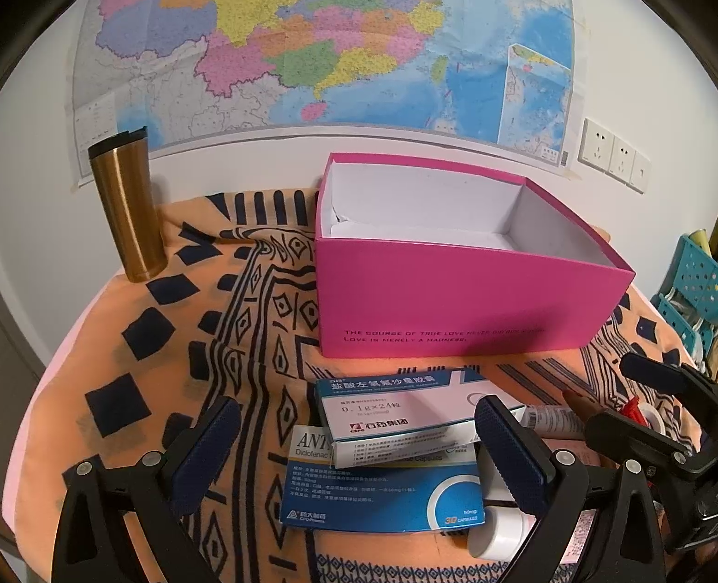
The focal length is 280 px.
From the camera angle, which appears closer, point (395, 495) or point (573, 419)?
point (395, 495)

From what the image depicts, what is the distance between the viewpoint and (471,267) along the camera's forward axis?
16.6 centimetres

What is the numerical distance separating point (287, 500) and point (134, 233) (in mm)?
341

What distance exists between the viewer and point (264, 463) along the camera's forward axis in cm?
14.6

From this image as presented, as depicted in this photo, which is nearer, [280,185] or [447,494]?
[447,494]

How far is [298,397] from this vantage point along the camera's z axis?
17.8 centimetres

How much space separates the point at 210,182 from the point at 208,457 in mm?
430

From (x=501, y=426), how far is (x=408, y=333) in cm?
12.4

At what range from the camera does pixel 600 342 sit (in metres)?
0.240

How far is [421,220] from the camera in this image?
398mm

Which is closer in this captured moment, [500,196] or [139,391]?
[139,391]

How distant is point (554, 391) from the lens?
0.195 m

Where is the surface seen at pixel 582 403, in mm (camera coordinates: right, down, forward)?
(168, 79, 151)

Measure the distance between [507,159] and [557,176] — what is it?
112 millimetres

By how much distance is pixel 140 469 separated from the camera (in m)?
0.050

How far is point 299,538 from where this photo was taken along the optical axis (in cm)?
11.0

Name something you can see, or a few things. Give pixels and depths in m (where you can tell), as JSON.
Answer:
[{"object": "gold tumbler", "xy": [127, 209], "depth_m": 0.245}, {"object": "teal perforated basket", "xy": [694, 287]}, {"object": "open pink box", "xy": [459, 292], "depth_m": 0.179}, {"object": "blue carton", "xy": [380, 499], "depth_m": 0.113}, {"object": "orange patterned cloth", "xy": [173, 352], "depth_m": 0.206}]

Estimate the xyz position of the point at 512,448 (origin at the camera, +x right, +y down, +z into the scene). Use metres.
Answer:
(0.050, 0.050, 0.072)
